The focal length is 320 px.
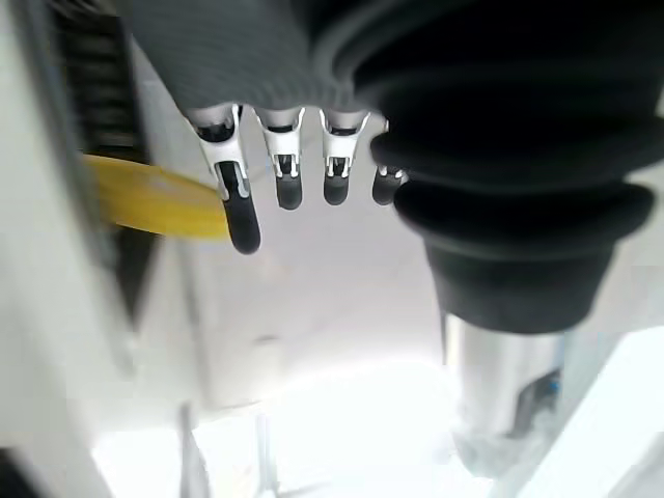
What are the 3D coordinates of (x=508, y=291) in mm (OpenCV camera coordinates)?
(32, 5, 61)

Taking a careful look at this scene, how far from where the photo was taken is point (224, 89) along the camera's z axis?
0.074 metres

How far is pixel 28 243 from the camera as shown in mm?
139

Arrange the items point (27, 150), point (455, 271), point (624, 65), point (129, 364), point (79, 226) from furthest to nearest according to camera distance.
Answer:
point (129, 364), point (79, 226), point (27, 150), point (455, 271), point (624, 65)

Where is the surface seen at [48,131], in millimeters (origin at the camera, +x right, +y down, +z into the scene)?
(-142, -67, 160)

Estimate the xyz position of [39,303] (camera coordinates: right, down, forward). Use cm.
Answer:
(-13.4, 1.7, 14.6)

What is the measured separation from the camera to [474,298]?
0.214 ft

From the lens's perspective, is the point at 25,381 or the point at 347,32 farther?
the point at 25,381

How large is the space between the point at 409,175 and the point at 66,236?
190mm

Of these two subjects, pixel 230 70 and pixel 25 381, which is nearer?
pixel 230 70

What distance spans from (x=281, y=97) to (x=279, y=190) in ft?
0.330

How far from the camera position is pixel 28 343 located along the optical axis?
14.3cm

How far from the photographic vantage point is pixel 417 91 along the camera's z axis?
55 mm

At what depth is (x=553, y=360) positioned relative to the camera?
0.070 m

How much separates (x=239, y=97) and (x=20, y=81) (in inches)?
5.39

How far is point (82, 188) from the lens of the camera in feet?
0.644

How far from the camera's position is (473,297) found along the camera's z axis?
65mm

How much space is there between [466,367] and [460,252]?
0.106 feet

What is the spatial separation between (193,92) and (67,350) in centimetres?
16.3

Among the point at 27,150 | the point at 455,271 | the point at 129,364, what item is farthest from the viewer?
the point at 129,364

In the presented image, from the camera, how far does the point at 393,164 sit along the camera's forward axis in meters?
0.064

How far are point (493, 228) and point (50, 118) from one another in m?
0.213

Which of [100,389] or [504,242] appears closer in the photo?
[504,242]
